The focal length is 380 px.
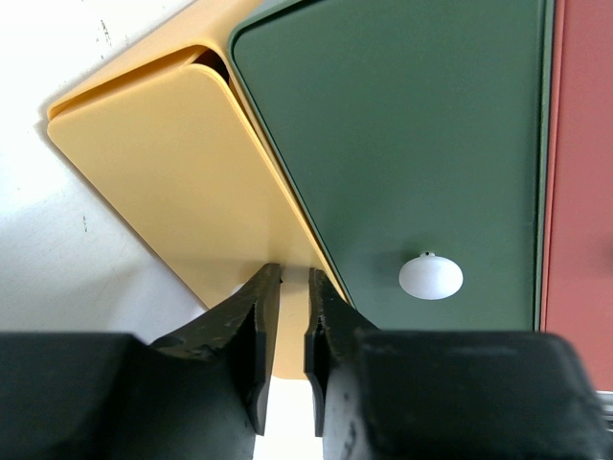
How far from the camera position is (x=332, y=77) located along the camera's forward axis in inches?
3.70

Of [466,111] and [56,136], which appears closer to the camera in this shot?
[466,111]

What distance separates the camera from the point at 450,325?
157 millimetres

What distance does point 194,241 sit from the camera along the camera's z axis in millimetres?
145

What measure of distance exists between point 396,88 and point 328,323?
0.06m

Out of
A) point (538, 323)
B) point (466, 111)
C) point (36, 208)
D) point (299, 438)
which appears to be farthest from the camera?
point (299, 438)

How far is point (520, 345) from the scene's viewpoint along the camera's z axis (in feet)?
0.12

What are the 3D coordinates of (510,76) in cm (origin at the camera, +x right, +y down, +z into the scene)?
(4.7, -3.6, 8.5)

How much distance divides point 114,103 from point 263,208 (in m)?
0.05

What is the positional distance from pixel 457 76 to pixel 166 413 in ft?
0.29

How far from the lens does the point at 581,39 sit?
0.256 feet

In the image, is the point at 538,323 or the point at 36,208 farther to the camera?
the point at 538,323

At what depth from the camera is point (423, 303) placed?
0.15 meters

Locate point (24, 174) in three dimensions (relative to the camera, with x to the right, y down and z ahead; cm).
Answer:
(-8.7, -1.8, 11.5)

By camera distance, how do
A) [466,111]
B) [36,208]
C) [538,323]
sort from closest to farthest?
[466,111]
[36,208]
[538,323]

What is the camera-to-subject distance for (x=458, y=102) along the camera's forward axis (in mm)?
92

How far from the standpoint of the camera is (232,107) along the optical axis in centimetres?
10.1

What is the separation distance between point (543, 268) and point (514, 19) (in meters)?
0.08

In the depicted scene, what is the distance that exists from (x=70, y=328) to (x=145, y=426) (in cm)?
10.2

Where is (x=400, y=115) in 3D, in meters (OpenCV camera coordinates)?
(0.024, -0.031, 0.097)

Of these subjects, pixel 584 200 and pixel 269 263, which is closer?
pixel 584 200

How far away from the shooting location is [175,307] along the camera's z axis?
0.17 m

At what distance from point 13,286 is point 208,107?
0.08 m
